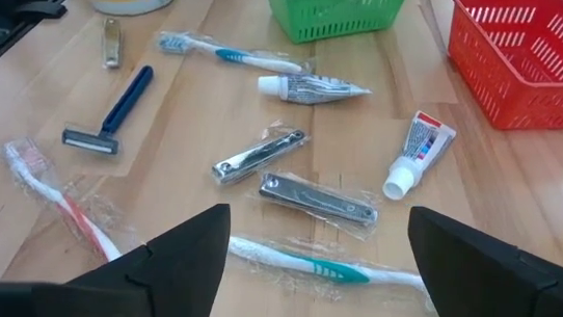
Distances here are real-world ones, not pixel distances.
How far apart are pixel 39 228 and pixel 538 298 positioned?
0.871ft

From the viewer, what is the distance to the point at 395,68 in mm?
343

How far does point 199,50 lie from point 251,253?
0.248 metres

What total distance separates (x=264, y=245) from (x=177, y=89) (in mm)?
187

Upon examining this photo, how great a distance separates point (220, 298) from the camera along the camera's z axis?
19.3 centimetres

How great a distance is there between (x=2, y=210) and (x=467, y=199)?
0.324m

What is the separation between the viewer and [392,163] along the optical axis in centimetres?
25.9

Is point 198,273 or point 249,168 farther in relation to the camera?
point 249,168

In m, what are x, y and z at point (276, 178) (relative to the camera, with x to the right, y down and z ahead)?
(-0.003, 0.014, 0.234)

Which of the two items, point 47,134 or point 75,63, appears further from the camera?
point 75,63

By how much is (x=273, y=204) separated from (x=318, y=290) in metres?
0.066

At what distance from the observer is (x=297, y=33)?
36.1 centimetres

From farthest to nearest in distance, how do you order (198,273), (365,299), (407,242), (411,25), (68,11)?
1. (68,11)
2. (411,25)
3. (407,242)
4. (365,299)
5. (198,273)

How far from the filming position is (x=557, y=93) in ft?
0.785

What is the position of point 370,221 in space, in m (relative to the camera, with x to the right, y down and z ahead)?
(0.059, 0.042, 0.222)

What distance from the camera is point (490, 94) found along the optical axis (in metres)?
0.279

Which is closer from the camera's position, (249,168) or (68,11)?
(249,168)

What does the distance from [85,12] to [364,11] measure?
1.122 feet

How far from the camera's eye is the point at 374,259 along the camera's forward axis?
0.207m

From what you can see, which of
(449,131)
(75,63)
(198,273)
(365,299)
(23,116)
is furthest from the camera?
(75,63)

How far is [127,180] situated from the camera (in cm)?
25.2

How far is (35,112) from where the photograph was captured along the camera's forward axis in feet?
0.996

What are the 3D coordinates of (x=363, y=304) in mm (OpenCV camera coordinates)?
(46, 83, 189)
